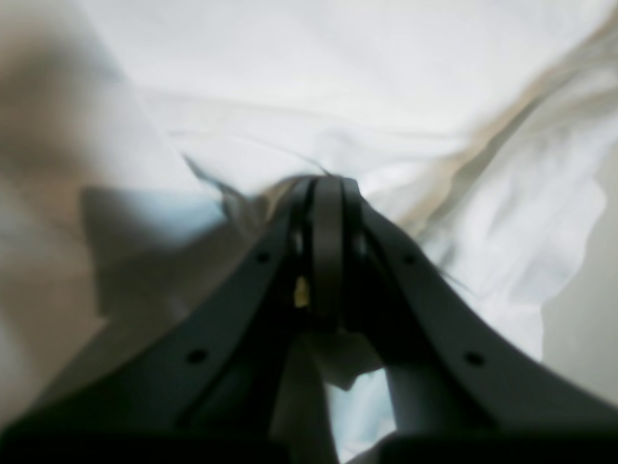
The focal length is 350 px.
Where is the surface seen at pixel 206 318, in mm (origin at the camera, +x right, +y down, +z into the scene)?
(-19, 16, 68)

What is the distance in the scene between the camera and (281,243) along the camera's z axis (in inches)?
3.52

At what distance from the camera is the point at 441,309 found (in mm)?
68

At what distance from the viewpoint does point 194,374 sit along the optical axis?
0.057m

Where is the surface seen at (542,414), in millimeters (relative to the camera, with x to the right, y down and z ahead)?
(33, 26, 47)

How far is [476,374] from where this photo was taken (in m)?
0.054

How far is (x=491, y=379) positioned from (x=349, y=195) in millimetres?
63

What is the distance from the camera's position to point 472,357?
5.8 centimetres

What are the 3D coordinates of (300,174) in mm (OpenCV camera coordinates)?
(-3, -19, 119)

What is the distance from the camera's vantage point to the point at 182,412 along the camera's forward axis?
0.165ft

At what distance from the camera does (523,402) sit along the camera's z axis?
0.049 m

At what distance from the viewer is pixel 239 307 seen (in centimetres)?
7.1

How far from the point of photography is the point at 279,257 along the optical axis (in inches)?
3.34

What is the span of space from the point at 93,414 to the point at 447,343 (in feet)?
0.180

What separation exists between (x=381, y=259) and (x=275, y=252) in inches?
1.01
